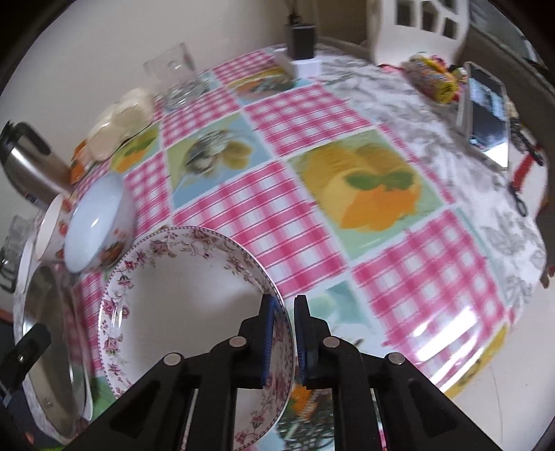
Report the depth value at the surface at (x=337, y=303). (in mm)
About 144 millimetres

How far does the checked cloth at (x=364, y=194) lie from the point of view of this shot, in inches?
About 6.8 inches

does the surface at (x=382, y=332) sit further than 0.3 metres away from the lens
Nope

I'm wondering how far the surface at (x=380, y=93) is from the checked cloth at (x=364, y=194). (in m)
About 0.201 metres

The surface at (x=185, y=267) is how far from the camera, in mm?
About 160 millimetres

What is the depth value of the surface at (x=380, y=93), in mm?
About 229 millimetres

